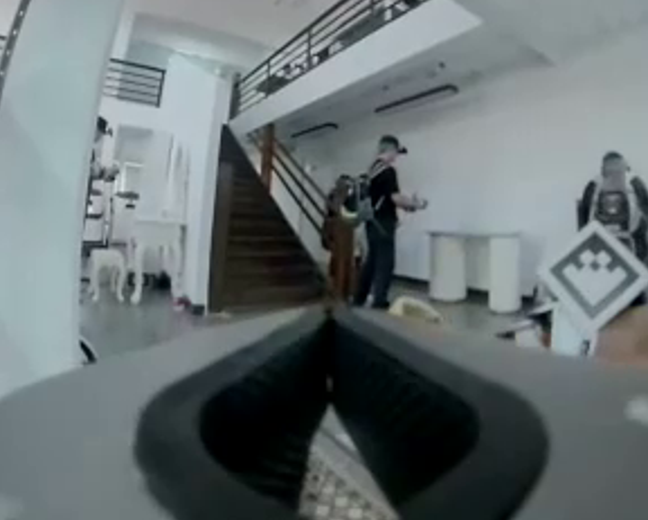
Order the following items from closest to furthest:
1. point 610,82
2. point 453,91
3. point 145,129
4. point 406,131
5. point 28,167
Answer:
1. point 28,167
2. point 610,82
3. point 453,91
4. point 406,131
5. point 145,129

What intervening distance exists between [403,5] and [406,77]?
2.738ft

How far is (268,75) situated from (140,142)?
2.663m

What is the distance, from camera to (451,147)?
3.659m

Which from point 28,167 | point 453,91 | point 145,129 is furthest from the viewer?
point 145,129

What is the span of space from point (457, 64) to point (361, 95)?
1330 mm

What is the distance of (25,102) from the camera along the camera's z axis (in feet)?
1.726

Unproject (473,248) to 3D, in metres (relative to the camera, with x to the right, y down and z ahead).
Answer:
(1.582, -0.064, 3.531)

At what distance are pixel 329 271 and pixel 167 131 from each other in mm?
2646

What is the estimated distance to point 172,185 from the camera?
3.405m

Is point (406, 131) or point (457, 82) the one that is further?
point (406, 131)

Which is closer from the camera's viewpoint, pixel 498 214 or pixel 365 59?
pixel 365 59

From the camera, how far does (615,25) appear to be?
1992 millimetres

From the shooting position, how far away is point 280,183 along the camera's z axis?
4850 mm

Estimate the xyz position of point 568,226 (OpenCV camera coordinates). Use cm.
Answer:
(228.4, -18.4, 285.9)

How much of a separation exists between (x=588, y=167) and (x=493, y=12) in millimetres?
1738

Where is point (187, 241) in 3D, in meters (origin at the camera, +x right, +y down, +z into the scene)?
(-1.169, -0.116, 2.843)

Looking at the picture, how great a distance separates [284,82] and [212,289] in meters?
3.567

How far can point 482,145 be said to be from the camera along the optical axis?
3.371m

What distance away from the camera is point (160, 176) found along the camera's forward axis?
12.816ft

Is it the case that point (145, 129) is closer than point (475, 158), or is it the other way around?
point (475, 158)

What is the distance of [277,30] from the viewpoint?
20.189 feet

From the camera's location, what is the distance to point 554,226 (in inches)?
116.10
